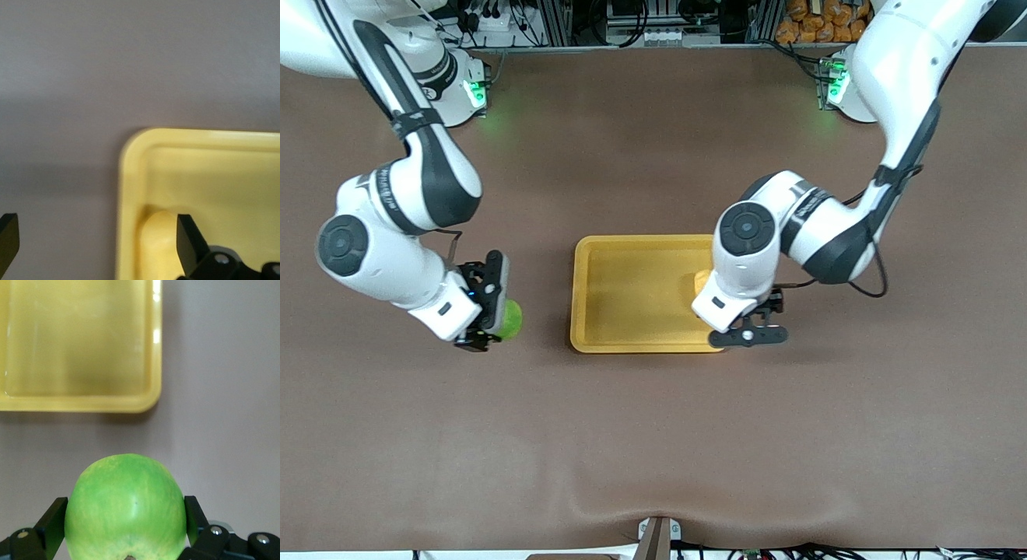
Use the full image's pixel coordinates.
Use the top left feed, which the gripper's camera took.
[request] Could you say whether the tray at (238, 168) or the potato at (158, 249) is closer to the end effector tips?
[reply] potato
